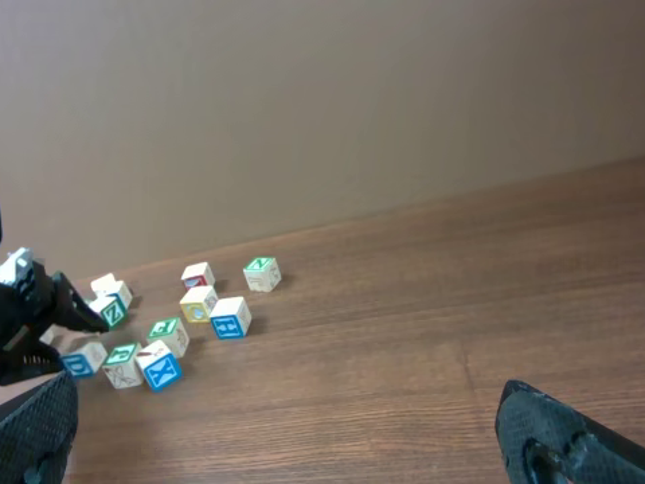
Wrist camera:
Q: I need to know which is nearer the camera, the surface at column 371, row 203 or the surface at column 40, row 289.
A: The surface at column 40, row 289
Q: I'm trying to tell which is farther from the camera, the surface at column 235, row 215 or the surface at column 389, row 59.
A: The surface at column 235, row 215
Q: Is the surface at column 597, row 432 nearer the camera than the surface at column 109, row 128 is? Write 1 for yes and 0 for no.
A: 1
